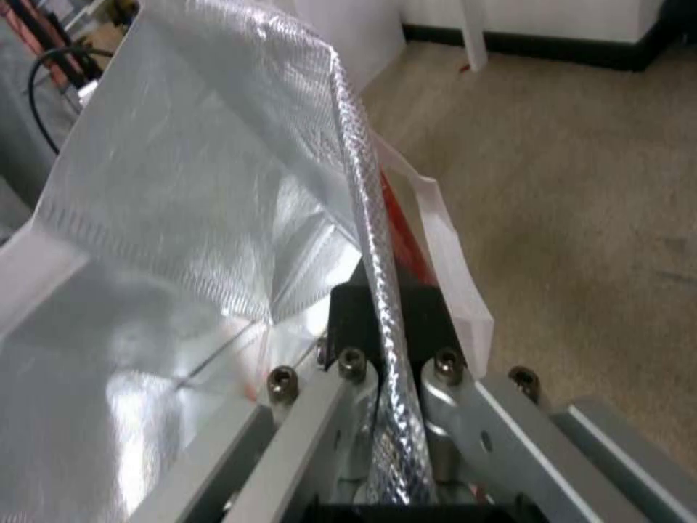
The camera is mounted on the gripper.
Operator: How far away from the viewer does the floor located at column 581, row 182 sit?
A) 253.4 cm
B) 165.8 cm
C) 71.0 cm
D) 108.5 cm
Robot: C
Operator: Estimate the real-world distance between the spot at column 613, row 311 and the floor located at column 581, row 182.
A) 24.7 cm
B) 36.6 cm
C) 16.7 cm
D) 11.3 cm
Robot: A
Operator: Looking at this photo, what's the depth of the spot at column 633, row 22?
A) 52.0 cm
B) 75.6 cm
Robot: B
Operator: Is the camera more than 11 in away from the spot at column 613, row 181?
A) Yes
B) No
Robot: A
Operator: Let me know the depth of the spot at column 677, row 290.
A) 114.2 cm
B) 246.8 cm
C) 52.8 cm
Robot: C
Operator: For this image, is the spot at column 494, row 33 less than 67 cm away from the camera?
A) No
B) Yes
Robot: A
